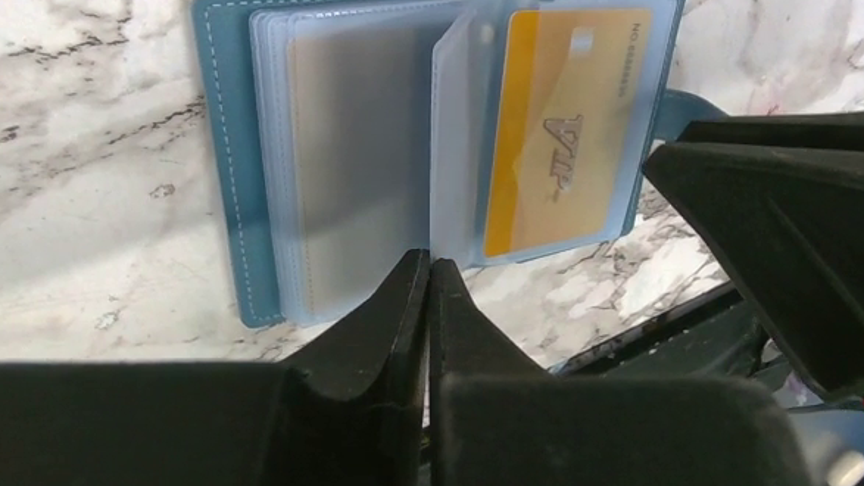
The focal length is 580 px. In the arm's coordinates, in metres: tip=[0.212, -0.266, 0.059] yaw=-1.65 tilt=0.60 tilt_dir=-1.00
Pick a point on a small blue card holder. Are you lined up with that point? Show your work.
Small blue card holder: at (222, 12)
Where the gripper would land if lowered vertically: (376, 210)
Offset right in the picture ≈ -0.032 m
Offset up in the picture ≈ 0.062 m
Picture right, in the arm's axes = (cos(yaw), sin(yaw)) = (cos(-1.65), sin(-1.65)) = (-0.079, -0.997)
Picture up, in the arm's axes = (-sin(yaw), cos(yaw)) = (0.997, -0.079)
Move = offset right × picture right + offset up × picture up = -0.032 × (-0.079, -0.997) + 0.062 × (0.997, -0.079) = (0.064, 0.027) m
New position = tip + move = (0.212, -0.266) + (0.064, 0.027) = (0.276, -0.239) m
Distance to move = √(0.064² + 0.027²) = 0.069 m
Lined up (within 0.02 m)? 0.069 ≥ 0.02, so no
